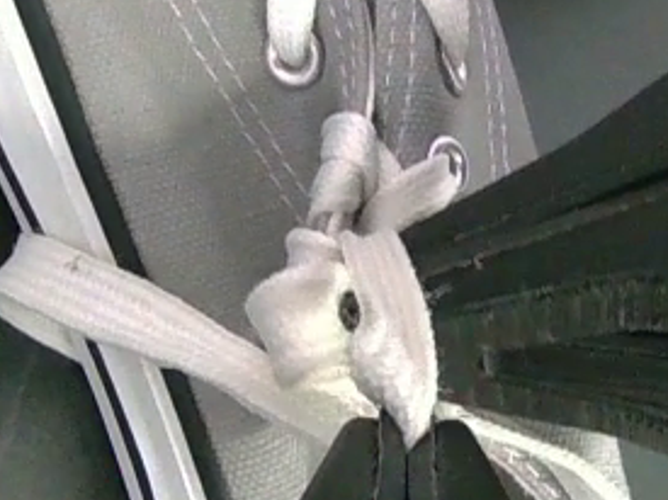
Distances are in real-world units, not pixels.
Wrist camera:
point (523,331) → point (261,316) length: 31 mm
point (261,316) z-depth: 116 mm
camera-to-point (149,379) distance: 136 mm
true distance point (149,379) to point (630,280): 70 mm
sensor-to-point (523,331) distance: 107 mm
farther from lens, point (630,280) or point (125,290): Point (125,290)
